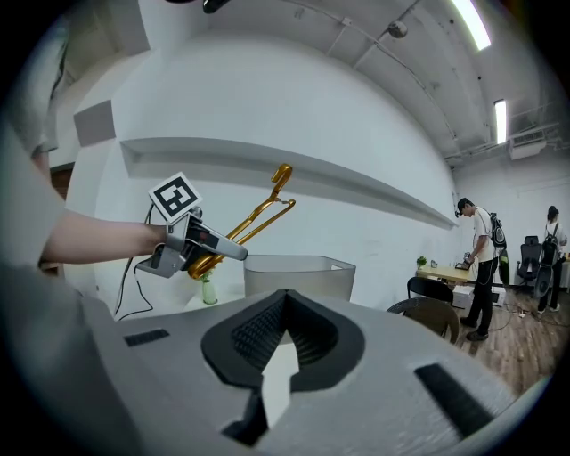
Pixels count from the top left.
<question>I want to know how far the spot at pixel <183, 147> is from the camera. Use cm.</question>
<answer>53.0 centimetres</answer>
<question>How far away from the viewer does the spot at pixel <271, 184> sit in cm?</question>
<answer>72.7 centimetres</answer>
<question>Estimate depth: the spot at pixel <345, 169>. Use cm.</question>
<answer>71.6 centimetres</answer>
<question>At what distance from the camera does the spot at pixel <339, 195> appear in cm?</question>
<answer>86.4 centimetres</answer>
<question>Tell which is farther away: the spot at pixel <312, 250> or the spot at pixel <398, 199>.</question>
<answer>the spot at pixel <398, 199></answer>
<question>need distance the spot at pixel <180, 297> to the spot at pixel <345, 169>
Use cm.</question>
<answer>114.9 centimetres</answer>
